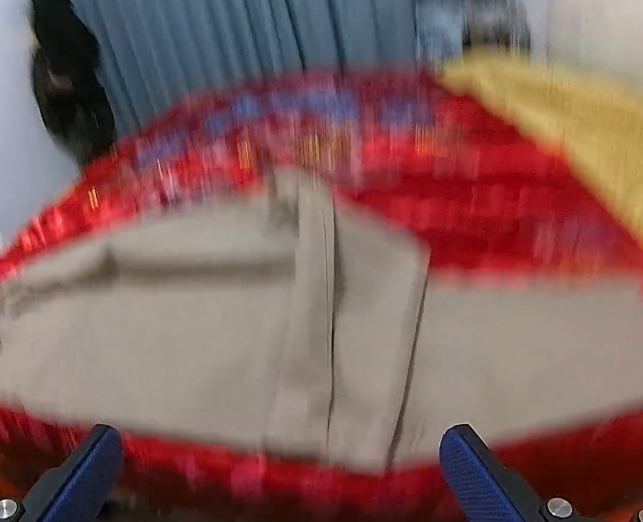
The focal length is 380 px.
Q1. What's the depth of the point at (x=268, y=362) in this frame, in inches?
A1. About 11.9 in

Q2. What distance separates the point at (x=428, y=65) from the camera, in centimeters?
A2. About 202.5 cm

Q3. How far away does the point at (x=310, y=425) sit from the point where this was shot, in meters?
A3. About 0.245 m

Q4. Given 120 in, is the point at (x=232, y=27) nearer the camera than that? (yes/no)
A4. Yes

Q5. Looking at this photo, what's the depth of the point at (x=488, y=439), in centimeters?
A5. About 22.0 cm

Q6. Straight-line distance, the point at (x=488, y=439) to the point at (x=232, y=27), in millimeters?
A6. About 2601 mm

